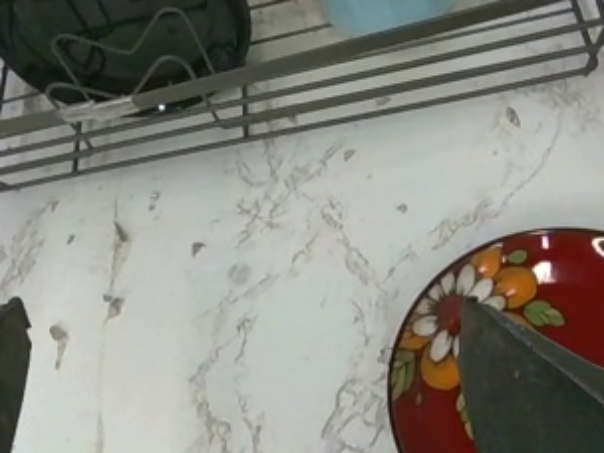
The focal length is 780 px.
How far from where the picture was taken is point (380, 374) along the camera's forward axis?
1.281ft

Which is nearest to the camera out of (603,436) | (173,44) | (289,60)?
(603,436)

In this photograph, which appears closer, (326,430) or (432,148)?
(326,430)

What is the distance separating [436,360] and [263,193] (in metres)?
0.14

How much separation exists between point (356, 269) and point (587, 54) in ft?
0.58

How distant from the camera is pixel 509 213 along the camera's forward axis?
1.353 ft

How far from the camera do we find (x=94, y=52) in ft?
1.44

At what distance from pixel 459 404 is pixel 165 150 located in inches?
9.26

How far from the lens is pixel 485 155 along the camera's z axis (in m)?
0.43

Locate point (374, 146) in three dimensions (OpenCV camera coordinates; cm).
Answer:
(4.1, -4.6, 44.9)

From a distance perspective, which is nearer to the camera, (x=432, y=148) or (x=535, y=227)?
(x=535, y=227)

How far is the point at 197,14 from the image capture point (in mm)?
422

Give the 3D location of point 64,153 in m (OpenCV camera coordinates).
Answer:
(-0.150, -0.046, 0.481)

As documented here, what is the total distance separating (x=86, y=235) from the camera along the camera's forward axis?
1.536ft

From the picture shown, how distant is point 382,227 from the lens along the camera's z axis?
42.6 cm

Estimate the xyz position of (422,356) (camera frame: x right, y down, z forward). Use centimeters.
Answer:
(5.7, 6.2, 37.6)

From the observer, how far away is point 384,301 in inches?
16.03

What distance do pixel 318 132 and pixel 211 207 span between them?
0.08 meters

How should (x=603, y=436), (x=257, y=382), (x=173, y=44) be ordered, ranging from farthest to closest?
(x=173, y=44) → (x=257, y=382) → (x=603, y=436)

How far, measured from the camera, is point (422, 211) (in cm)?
42.4

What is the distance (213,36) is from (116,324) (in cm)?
17.2

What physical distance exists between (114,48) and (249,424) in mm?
222

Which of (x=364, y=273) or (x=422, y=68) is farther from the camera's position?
(x=422, y=68)
